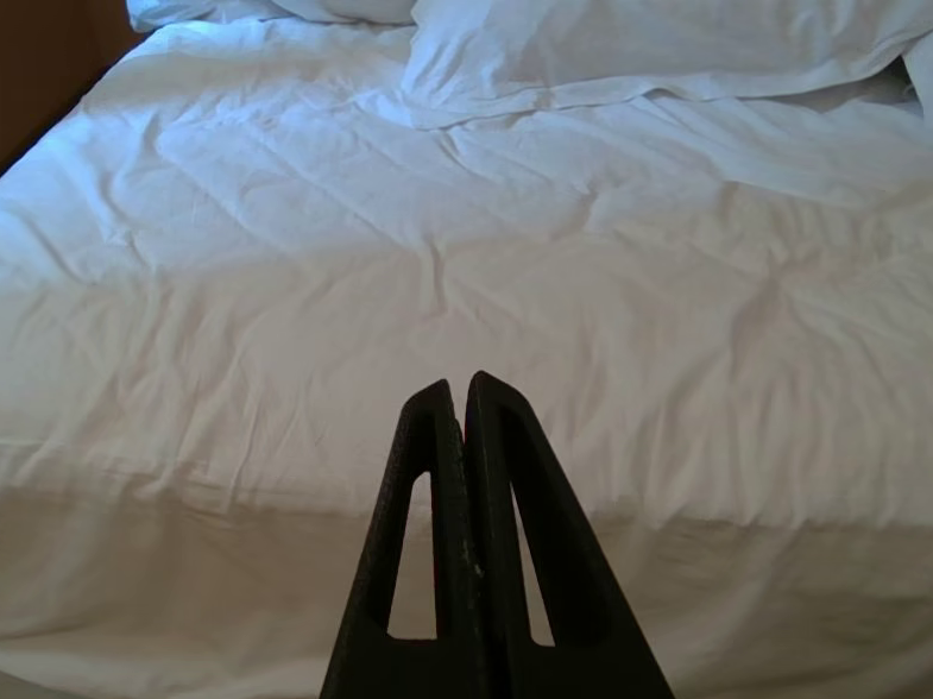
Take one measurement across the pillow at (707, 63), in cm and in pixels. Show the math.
Physical size ≈ 61.3 cm
Edges: (409, 63), (888, 63)
Size in the image = 888 − 409 = 479 px
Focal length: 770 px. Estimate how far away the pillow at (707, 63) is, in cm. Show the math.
Depth = focal length × physical size ÷ size in the image = 770 × 61.3 ÷ 479 = 98.5 cm
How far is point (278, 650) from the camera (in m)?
0.70
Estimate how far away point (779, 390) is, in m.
0.58
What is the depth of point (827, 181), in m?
0.84
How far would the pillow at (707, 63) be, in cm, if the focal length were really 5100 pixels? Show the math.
Depth = focal length × physical size ÷ size in the image = 5100 × 61.3 ÷ 479 = 652.7 cm
